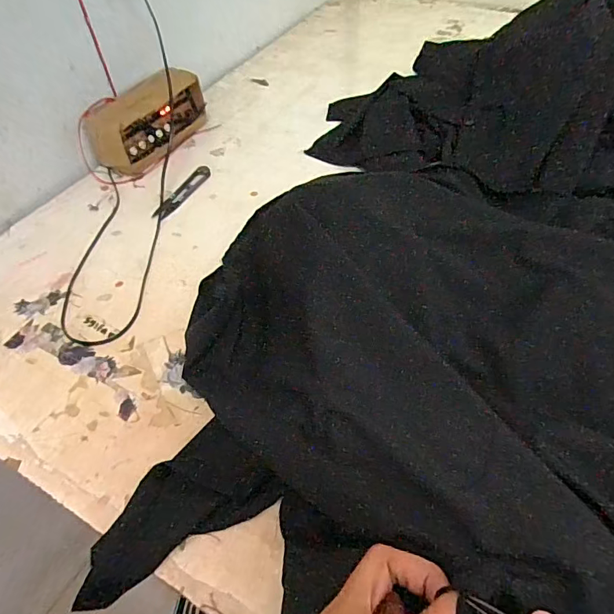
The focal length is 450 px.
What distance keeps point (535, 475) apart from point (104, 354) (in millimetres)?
407

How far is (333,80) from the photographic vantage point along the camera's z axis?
2.627ft

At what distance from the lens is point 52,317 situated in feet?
1.634

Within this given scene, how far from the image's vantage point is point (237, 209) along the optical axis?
0.604 meters

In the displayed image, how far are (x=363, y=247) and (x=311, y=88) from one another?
0.468 metres

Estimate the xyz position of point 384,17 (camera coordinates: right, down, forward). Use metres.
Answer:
(0.164, -0.614, 0.952)

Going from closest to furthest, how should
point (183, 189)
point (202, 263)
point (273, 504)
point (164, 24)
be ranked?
1. point (273, 504)
2. point (202, 263)
3. point (183, 189)
4. point (164, 24)

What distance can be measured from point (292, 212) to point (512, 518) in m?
0.338

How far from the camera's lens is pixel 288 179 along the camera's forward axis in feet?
2.106

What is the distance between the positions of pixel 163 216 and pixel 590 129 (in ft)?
1.807

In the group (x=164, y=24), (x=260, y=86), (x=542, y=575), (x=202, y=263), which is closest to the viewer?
(x=542, y=575)

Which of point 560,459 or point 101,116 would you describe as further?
point 101,116

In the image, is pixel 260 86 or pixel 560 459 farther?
pixel 260 86

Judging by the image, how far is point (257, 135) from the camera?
70.9cm

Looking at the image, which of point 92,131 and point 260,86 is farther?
point 260,86

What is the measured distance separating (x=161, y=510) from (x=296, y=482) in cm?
11.4

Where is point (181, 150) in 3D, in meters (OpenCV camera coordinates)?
(-0.194, -0.241, 0.691)

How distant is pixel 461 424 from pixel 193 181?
48.3cm

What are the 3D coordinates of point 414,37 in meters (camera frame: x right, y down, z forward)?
(0.213, -0.533, 0.887)

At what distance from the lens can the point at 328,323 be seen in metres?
0.404

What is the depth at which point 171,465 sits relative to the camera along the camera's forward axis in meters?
0.377

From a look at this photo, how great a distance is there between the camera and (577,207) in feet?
1.675

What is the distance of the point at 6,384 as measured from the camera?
1.457 feet
